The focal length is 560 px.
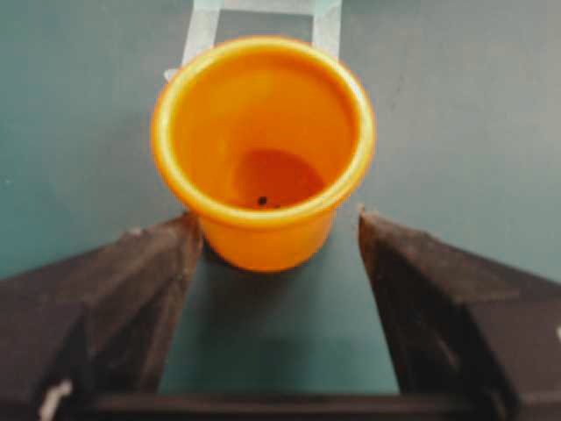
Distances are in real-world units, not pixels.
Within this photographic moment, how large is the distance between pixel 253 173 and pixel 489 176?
0.087 metres

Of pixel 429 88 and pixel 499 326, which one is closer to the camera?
pixel 499 326

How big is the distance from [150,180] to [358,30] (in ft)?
0.353

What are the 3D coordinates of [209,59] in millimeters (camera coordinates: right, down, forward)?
(-16, -38, 145)

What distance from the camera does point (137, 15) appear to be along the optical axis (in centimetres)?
23.7

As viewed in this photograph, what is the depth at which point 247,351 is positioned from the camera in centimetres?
17.5

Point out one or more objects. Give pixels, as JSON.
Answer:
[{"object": "cup", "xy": [262, 132]}]

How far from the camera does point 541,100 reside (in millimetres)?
218

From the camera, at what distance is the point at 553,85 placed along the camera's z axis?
0.221 meters

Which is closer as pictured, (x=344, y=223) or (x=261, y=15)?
(x=344, y=223)

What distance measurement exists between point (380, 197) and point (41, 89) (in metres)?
0.138

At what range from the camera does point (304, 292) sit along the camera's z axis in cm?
18.3

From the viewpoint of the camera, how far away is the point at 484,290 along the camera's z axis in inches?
3.42

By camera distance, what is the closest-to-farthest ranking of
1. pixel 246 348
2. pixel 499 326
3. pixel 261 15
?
1. pixel 499 326
2. pixel 246 348
3. pixel 261 15

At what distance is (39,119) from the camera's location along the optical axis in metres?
0.213

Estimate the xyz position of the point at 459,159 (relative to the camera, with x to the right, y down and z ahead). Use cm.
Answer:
(7.0, -1.7, 20.6)

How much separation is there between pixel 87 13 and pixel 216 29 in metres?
0.057

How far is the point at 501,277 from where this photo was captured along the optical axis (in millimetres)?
93
